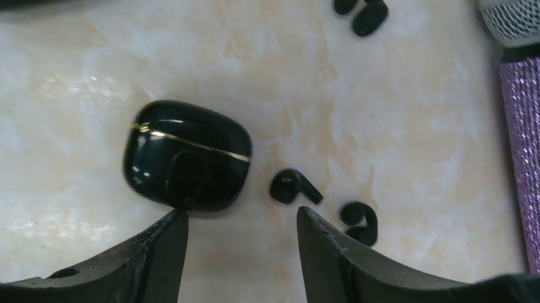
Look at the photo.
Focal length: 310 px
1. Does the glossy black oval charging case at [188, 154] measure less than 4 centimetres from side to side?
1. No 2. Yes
1
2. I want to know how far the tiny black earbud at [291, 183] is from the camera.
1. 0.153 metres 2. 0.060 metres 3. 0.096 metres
1
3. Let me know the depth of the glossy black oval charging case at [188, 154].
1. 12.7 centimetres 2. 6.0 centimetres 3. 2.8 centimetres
1
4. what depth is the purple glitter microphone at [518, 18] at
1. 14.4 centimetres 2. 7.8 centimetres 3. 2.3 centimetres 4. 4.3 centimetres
1
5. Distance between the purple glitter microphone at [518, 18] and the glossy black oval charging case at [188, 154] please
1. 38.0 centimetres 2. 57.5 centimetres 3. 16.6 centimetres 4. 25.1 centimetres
3
